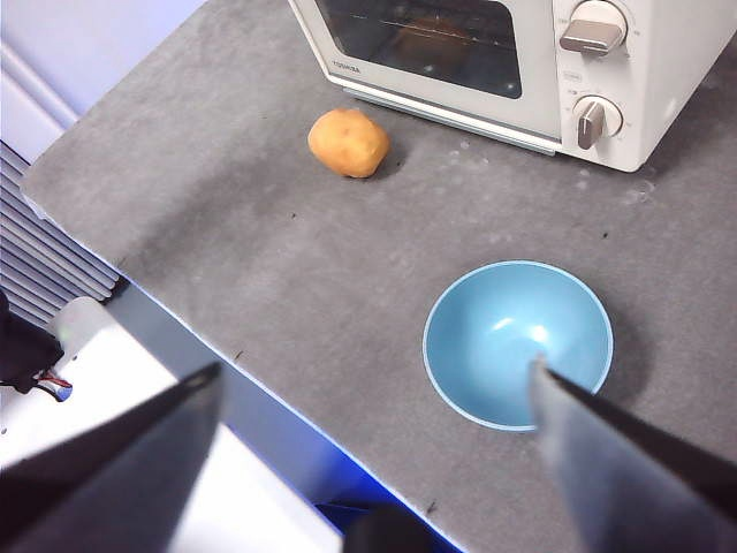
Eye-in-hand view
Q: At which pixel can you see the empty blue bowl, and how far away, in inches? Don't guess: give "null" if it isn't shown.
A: (518, 341), 15.6 inches
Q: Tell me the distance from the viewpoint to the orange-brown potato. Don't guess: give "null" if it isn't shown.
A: Measured from the camera, the orange-brown potato is 19.6 inches away.
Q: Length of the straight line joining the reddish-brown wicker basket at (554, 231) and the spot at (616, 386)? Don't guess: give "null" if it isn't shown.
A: null
